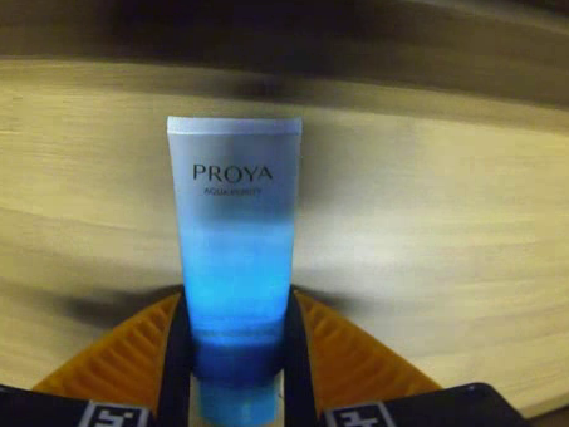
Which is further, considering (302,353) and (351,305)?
(351,305)

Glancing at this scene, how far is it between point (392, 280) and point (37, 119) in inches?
6.75

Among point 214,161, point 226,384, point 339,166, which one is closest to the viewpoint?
point 214,161

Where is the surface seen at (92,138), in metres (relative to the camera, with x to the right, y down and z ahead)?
(-0.078, -0.033, 0.153)

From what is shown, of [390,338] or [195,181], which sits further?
[390,338]

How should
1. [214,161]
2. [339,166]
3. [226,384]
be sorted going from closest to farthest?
[214,161]
[226,384]
[339,166]

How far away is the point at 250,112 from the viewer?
0.152 metres

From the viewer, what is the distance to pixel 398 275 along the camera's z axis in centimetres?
16.9

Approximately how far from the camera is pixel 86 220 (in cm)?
16.1

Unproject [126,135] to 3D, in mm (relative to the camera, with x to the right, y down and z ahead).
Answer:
(-63, -35, 153)

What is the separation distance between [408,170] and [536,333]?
0.131 metres

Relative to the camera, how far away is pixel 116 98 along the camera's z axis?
0.489 ft

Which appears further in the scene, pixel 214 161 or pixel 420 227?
pixel 420 227

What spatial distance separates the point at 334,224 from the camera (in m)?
0.163

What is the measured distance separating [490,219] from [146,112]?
6.04 inches

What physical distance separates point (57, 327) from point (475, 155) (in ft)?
0.691

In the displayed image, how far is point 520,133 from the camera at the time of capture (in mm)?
157

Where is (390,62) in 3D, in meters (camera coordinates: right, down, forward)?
(0.043, -0.066, 0.148)

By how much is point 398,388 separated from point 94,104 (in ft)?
0.513

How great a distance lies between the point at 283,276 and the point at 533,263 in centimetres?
12.7

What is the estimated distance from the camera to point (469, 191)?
0.530ft

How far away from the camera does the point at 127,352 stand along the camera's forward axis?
104mm

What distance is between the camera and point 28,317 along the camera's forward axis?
0.570ft
